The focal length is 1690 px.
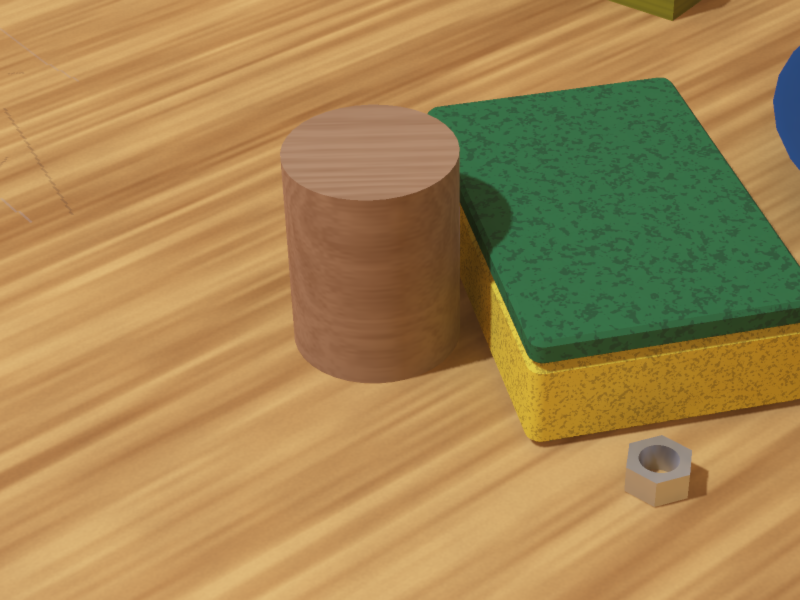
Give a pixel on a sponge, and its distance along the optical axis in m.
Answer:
[619, 261], 0.362 m

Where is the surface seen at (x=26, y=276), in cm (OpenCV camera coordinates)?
(-9.1, -0.6, 41.1)

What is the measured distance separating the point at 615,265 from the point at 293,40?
0.580 feet

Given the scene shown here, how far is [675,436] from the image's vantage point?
1.180 feet

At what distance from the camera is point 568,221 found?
14.75 inches

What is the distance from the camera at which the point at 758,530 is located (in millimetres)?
337

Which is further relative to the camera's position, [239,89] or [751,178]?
[239,89]

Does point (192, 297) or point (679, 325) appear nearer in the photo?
point (679, 325)

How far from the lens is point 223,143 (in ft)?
1.503

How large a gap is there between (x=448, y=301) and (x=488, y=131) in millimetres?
53

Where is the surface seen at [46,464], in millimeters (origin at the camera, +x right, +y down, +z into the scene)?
(-75, 35, 357)

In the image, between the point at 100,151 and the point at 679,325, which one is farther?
the point at 100,151

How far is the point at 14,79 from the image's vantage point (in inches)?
19.25

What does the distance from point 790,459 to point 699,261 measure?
0.150ft

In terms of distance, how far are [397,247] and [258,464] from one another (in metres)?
0.054

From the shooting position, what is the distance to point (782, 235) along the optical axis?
0.417 meters

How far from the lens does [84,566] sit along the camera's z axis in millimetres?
333

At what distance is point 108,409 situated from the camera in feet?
1.217
